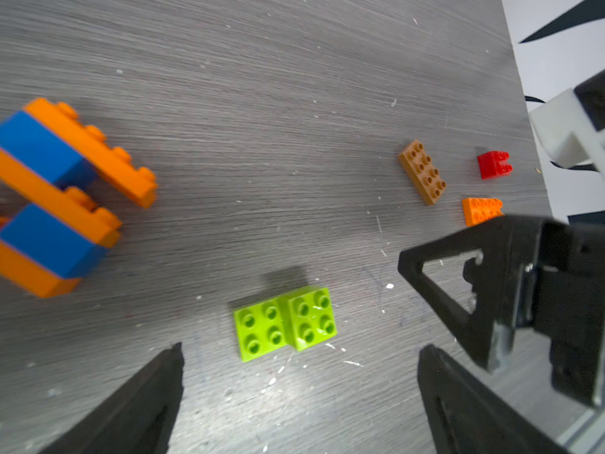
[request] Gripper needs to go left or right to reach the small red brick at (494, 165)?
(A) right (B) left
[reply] (A)
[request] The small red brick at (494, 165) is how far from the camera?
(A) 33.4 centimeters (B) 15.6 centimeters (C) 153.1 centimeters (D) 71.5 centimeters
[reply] (A)
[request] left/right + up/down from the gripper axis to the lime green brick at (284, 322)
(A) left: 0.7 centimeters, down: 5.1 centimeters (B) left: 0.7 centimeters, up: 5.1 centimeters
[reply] (A)
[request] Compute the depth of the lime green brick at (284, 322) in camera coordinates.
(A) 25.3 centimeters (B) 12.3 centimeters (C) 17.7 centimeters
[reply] (C)
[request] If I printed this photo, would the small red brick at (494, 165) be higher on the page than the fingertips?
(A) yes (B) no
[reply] (A)
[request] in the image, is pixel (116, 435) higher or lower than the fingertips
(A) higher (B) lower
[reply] (B)
